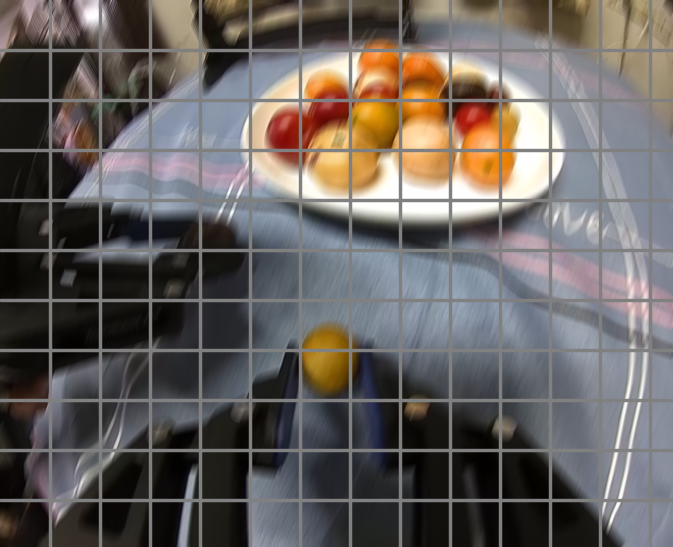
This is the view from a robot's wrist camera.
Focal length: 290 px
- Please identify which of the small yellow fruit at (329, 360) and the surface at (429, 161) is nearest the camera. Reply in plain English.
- I'd say the small yellow fruit at (329, 360).
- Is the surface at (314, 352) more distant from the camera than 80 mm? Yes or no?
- yes
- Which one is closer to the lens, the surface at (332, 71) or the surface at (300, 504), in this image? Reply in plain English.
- It's the surface at (300, 504).
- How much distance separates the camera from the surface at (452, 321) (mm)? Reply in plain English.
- Close to 135 mm.
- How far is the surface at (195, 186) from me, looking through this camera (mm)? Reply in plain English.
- It's 235 mm away.
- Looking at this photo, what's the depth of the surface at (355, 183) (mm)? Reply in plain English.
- Depth: 173 mm.
